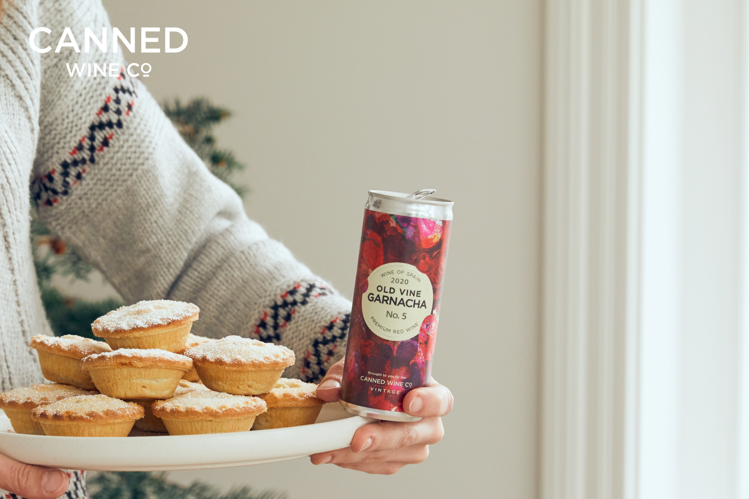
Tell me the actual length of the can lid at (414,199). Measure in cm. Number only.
5.0
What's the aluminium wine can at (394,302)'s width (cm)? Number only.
5.0
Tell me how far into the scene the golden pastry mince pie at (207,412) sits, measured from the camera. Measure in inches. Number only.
19.6
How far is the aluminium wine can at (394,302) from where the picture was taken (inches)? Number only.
20.3
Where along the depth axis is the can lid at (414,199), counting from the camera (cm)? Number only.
50.8
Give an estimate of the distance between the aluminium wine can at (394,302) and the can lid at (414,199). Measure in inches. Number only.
2.5
